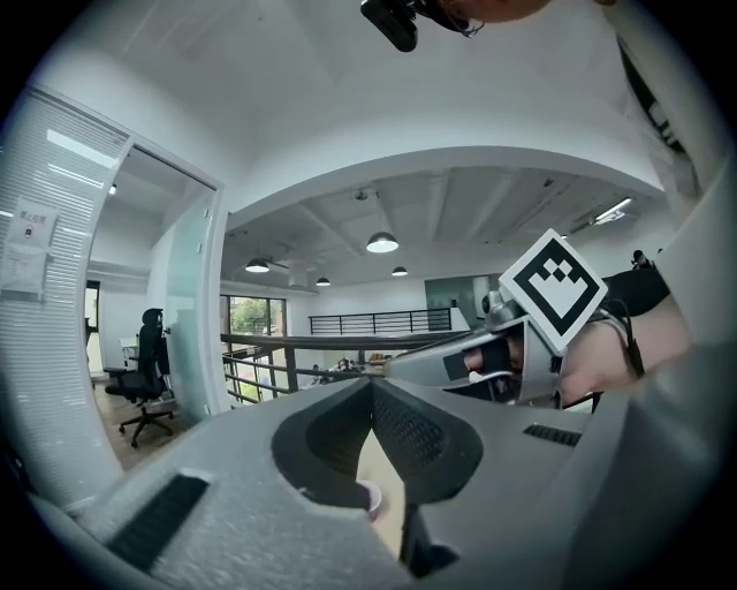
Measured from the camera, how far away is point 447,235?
562.4 centimetres

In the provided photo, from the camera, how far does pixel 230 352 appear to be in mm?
4079

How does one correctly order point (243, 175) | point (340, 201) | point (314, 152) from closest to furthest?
point (314, 152) → point (243, 175) → point (340, 201)

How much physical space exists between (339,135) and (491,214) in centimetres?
502.0

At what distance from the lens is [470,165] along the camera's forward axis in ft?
3.238

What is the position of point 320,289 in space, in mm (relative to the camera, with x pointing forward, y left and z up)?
(7289, 2096, 201)

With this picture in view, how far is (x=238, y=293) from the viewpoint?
423.9 cm

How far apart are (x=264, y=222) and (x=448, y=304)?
6.598 metres

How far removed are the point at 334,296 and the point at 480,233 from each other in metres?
6.115

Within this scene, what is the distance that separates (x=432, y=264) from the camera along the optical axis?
252.03 inches

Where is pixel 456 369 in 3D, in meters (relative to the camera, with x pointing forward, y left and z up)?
(0.115, -0.064, -0.055)

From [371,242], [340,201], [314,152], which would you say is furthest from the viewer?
[340,201]

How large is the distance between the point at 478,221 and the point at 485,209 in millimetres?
687

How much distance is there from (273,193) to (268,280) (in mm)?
4187

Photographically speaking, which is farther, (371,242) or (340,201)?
(340,201)

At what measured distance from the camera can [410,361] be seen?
13.5 centimetres

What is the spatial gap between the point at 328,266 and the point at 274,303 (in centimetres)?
261.3

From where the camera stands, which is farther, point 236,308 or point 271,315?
point 271,315

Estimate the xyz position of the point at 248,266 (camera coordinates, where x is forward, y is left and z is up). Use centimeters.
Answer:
(316.4, 252.1, 57.7)

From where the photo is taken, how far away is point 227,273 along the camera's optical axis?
350.5cm

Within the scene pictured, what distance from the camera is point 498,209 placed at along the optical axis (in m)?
3.880

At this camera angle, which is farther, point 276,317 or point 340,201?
point 276,317

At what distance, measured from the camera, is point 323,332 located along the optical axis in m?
7.214
